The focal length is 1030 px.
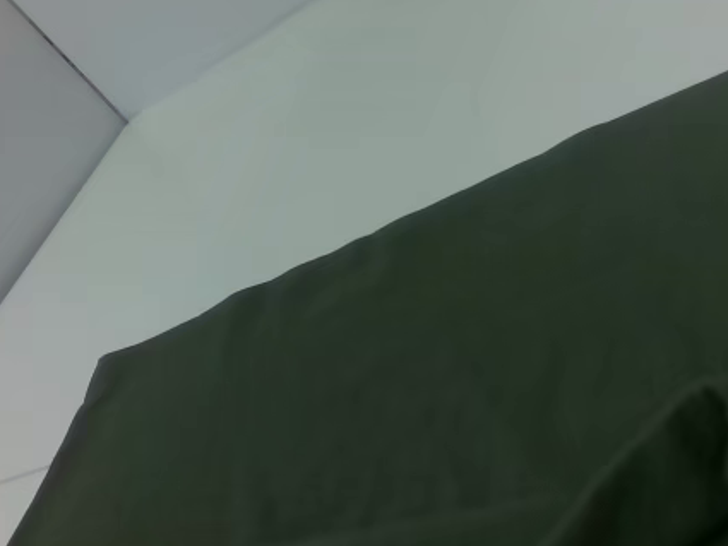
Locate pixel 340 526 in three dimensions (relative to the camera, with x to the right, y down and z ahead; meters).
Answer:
(-0.010, 0.102, 0.426)

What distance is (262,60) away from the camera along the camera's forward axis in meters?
1.04

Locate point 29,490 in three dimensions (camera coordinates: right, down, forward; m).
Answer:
(-0.216, 0.141, 0.675)

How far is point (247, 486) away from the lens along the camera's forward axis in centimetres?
49.1

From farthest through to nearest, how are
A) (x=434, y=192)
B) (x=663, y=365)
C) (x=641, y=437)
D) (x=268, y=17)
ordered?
(x=268, y=17), (x=434, y=192), (x=663, y=365), (x=641, y=437)

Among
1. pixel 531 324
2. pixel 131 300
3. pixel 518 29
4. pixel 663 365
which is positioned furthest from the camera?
pixel 131 300

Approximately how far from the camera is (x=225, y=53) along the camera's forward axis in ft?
3.75

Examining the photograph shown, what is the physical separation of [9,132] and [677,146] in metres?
0.85

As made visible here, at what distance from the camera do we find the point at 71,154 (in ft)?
3.86

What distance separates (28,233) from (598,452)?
871 mm

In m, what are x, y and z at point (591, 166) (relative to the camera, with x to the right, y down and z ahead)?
(0.107, -0.050, 0.494)

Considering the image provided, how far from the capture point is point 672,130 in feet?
1.55

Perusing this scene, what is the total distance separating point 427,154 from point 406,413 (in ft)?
0.72

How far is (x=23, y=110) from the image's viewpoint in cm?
114.0

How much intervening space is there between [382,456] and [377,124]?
12.97 inches

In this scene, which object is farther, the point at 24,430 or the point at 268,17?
the point at 268,17

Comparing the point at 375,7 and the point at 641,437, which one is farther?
the point at 375,7

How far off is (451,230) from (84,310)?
0.42m

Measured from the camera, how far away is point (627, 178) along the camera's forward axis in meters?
0.47

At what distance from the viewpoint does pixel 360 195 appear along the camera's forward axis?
25.38 inches

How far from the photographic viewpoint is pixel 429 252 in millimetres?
536

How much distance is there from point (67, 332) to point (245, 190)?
0.19m

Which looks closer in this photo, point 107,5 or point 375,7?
point 375,7
